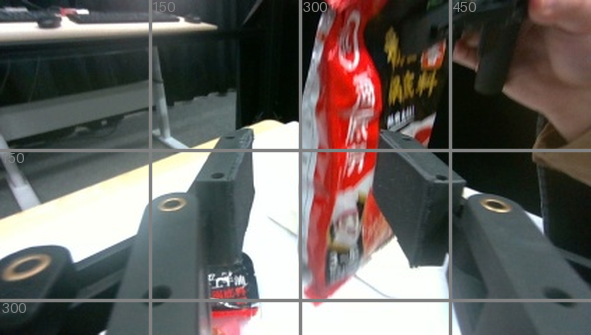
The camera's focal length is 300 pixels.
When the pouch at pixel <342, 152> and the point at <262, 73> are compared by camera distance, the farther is the point at <262, 73>.
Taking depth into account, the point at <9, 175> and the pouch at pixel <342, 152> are 1.78 metres apart.
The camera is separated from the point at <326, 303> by 0.32 metres.
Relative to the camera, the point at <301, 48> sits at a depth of 1.47 metres.
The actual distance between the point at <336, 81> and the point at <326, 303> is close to 0.25 metres.
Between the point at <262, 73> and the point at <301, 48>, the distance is 0.24 metres.
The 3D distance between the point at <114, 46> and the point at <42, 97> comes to 0.97 metres.
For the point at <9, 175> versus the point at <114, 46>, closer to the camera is the point at <114, 46>.
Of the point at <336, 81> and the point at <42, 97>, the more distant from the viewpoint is the point at <42, 97>.
